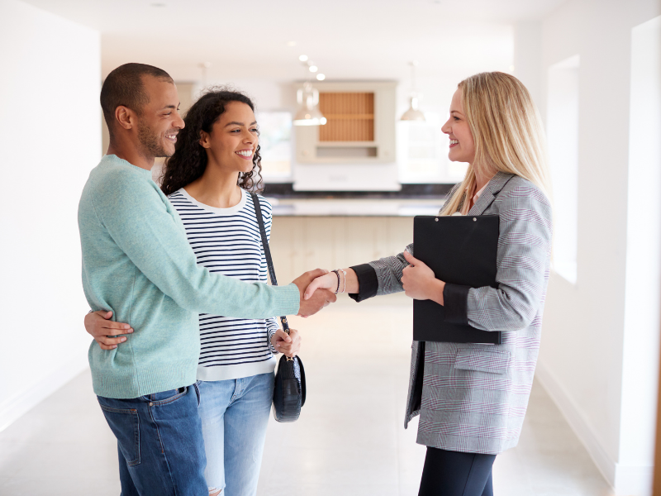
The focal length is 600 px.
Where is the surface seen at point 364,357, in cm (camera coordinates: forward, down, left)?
(491, 89, -28)

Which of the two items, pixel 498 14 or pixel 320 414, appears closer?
pixel 320 414

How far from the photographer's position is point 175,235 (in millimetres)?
1271

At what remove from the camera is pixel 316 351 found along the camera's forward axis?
16.7 feet

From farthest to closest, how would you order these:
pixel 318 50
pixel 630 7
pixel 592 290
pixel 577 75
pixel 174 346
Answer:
pixel 318 50 > pixel 577 75 > pixel 592 290 > pixel 630 7 > pixel 174 346

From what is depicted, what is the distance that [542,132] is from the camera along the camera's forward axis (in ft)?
4.80

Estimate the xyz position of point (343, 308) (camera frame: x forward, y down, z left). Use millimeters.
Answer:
(6719, 677, -143)

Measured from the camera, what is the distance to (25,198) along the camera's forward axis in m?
3.81

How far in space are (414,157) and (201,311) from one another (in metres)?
8.18

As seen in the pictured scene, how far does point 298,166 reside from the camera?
9.16 metres

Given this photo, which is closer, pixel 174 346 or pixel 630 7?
pixel 174 346

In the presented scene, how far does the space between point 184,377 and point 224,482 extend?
464 mm

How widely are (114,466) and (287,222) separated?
167 inches

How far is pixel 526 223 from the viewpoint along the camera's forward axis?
135 centimetres

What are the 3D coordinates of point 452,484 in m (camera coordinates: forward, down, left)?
(1.43, 0.56, -0.29)

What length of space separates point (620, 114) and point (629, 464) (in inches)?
63.4

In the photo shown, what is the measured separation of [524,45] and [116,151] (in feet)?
13.3

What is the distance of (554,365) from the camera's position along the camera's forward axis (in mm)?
4098

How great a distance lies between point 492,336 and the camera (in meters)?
1.40

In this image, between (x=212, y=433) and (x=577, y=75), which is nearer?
(x=212, y=433)

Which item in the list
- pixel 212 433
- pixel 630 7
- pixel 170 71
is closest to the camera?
pixel 212 433

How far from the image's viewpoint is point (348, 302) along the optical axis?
6969 millimetres

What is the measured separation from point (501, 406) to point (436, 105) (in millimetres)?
8061
